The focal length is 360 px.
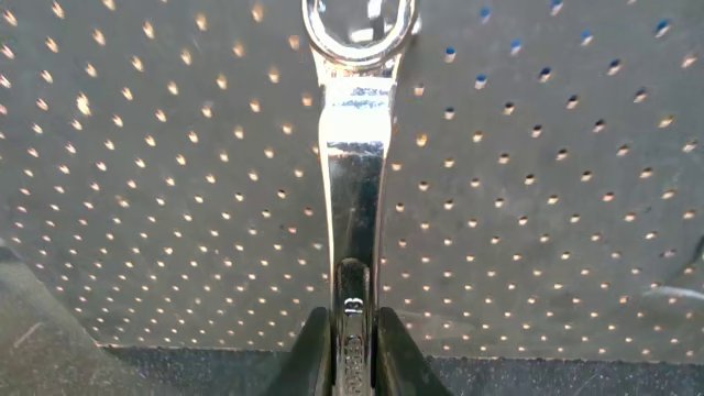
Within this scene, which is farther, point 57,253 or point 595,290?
point 57,253

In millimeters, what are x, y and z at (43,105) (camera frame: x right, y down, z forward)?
(-159, -50, 186)

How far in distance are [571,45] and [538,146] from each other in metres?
0.045

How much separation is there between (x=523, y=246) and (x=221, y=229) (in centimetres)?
17.9

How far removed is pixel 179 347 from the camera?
314 millimetres

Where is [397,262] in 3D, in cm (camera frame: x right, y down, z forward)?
(3.3, 3.9, 22.0)

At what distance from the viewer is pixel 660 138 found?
156 millimetres

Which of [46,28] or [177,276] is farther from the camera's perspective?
[177,276]

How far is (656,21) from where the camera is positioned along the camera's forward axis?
0.132 metres

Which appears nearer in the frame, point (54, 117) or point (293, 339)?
point (54, 117)

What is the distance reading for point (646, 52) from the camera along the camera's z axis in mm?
138

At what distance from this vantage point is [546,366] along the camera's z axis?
254mm

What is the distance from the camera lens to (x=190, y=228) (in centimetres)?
22.6

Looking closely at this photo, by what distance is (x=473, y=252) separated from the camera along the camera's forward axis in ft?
0.681

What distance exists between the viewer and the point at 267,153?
0.615ft

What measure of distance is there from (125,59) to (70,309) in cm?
24.6

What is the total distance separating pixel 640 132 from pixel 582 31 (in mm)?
56

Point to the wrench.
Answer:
[354,165]
